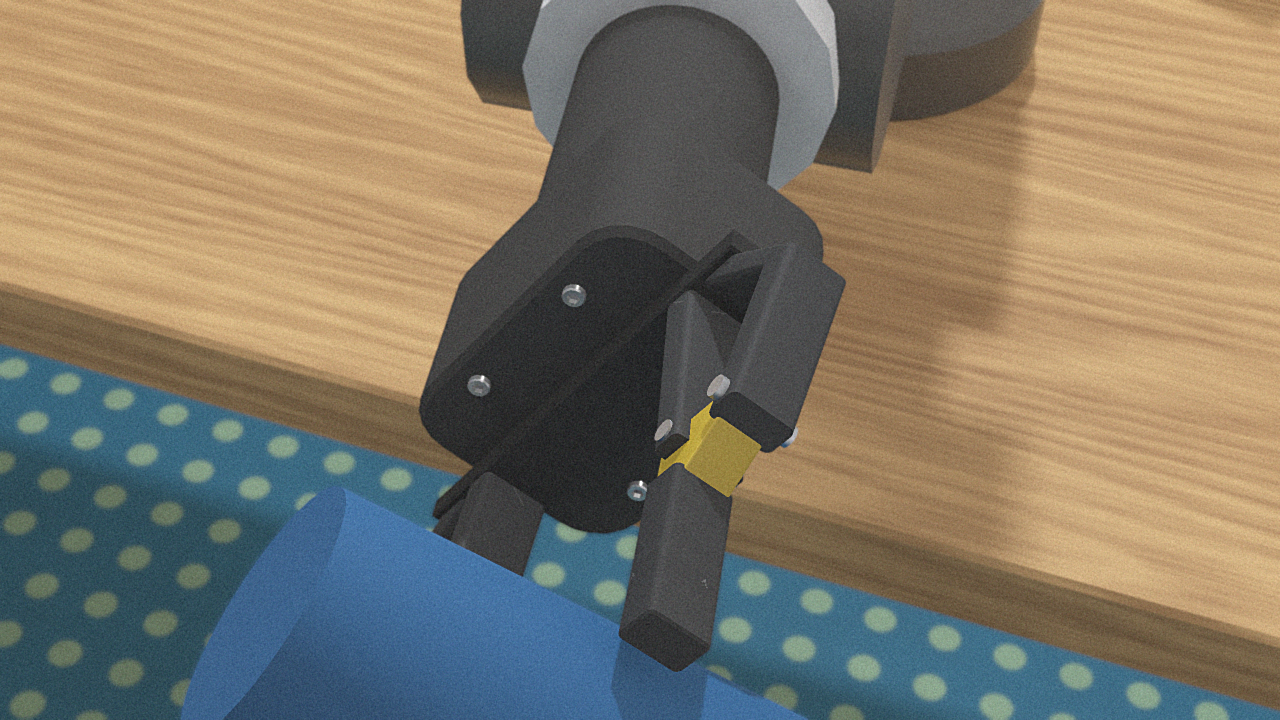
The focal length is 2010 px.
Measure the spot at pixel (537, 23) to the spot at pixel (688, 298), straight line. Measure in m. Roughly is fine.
0.14 meters

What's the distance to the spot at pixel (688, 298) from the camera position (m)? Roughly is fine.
0.39 meters

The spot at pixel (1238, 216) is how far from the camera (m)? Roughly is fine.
0.69 meters

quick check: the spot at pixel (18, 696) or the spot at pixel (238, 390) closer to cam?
the spot at pixel (238, 390)

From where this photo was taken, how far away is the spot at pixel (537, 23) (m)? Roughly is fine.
0.50 meters

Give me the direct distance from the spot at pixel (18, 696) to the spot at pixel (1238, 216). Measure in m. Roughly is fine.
1.26 meters

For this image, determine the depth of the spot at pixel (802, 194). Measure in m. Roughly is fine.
0.69 meters

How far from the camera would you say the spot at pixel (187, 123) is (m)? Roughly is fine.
0.70 meters

